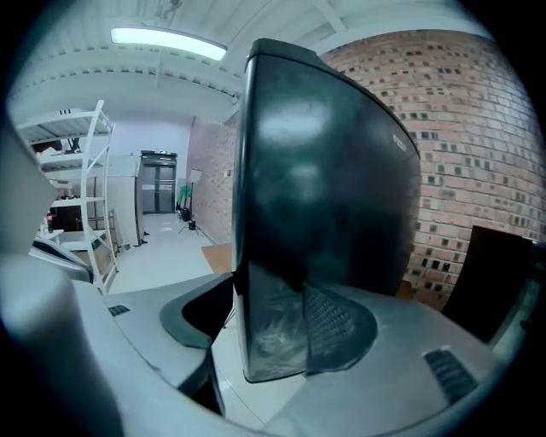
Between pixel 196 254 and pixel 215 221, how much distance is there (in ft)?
2.384

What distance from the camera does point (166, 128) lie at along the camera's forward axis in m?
3.458

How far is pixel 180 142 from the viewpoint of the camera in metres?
3.991

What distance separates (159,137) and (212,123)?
2.747 m

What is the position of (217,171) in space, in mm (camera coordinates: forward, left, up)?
(2266, 992, 780)

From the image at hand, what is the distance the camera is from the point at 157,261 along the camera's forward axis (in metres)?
1.603

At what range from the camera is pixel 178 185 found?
4308mm

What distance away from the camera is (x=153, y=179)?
372.1 cm

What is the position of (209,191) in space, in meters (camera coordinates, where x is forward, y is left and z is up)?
(2.637, 1.335, 0.457)

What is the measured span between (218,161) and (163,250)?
2.023 m

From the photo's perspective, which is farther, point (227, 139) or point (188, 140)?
point (188, 140)

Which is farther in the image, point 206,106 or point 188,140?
point 188,140

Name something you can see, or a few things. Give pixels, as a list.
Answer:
- door (324, 188)

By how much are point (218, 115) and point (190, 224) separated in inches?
120.72

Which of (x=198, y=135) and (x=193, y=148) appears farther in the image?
(x=193, y=148)

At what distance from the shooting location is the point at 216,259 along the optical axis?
2.073ft

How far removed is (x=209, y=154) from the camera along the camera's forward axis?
265.3 cm

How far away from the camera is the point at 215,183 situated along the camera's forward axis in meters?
2.366
